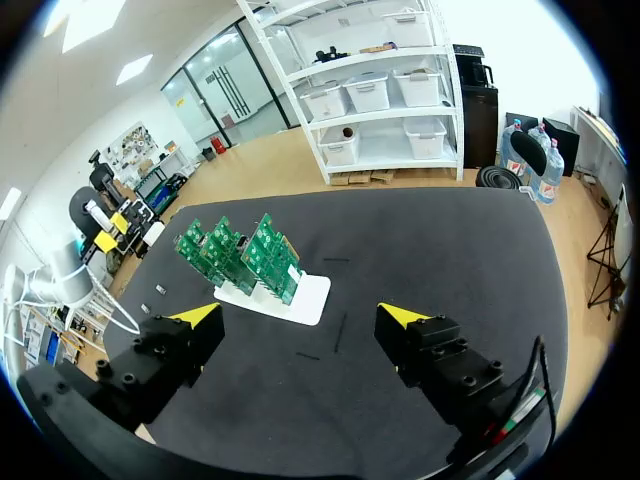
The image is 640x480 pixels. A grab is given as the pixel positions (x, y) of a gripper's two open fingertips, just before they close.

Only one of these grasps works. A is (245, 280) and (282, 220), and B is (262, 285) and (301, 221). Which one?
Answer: A

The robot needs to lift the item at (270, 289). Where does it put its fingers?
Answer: [[244, 274], [283, 224]]

